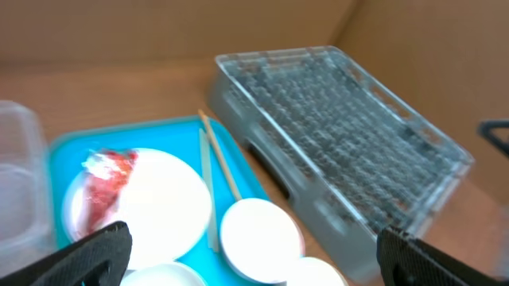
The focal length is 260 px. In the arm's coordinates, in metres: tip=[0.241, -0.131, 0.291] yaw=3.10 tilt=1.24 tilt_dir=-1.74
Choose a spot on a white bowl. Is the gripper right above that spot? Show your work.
White bowl: pixel (173, 274)
Where the gripper would land: below the picture
Offset right in the picture ≈ -0.003 m
Offset up in the picture ≈ 0.059 m
Picture right, in the arm's axes = (cos(yaw), sin(yaw)) = (cos(3.10), sin(3.10)) = (-0.999, 0.042)
Picture up, in the arm's axes = (-sin(yaw), cos(yaw)) = (-0.042, -0.999)
Move = offset right · picture right + offset up · picture up = -0.003 · (-0.999, 0.042) + 0.059 · (-0.042, -0.999) = (0.001, -0.059) m
New position = tip + move = (0.241, -0.131) + (0.001, -0.059) = (0.242, -0.190) m
Distance to move = √(0.001² + (-0.059)²) = 0.059 m
Lined up (within 0.02 m)? 0.059 ≥ 0.02, so no
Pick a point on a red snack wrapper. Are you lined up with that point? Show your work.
Red snack wrapper: pixel (108, 165)
Where the gripper would land: below the picture
Offset right in the picture ≈ -0.127 m
Offset up in the picture ≈ 0.194 m
Picture right, in the arm's axes = (cos(yaw), sin(yaw)) = (cos(3.10), sin(3.10)) = (-0.999, 0.042)
Picture up, in the arm's axes = (-sin(yaw), cos(yaw)) = (-0.042, -0.999)
Move = offset right · picture right + offset up · picture up = -0.127 · (-0.999, 0.042) + 0.194 · (-0.042, -0.999) = (0.119, -0.199) m
New position = tip + move = (0.241, -0.131) + (0.119, -0.199) = (0.360, -0.330) m
Distance to move = √(0.119² + (-0.199)²) = 0.232 m
Lined up (within 0.02 m)? 0.232 ≥ 0.02, so no
